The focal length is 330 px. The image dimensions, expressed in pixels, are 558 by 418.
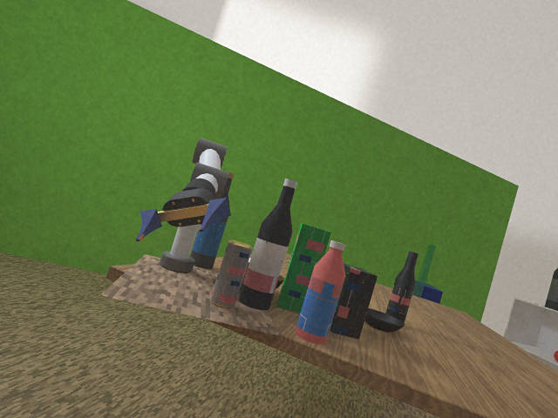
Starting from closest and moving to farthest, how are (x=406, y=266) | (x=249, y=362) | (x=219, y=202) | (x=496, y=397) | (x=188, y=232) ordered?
(x=219, y=202), (x=496, y=397), (x=188, y=232), (x=406, y=266), (x=249, y=362)

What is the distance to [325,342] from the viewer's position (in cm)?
63.5

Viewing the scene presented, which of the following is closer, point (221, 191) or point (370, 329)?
point (221, 191)

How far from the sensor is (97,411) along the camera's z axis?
4.371ft

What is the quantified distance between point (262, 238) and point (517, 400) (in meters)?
0.603

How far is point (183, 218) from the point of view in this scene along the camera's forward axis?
55.0 centimetres

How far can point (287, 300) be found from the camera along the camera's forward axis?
2.600 ft

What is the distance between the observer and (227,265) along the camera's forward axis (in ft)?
2.168

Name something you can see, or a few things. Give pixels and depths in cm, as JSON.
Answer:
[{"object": "bottle", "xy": [403, 289], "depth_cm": 100.3}, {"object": "box", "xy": [353, 301], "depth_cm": 72.7}]

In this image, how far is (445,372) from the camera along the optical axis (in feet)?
2.244

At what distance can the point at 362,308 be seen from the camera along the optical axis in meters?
0.731

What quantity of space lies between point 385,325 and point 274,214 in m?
0.420

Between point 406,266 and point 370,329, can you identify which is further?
point 406,266

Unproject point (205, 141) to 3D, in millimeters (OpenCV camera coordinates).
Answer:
(-183, -168, 811)

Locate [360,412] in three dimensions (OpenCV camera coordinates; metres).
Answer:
(0.491, 1.226, 1.967)

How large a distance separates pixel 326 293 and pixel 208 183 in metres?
0.309

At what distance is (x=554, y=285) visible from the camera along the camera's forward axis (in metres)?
1.636

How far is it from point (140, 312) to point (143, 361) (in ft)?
2.379
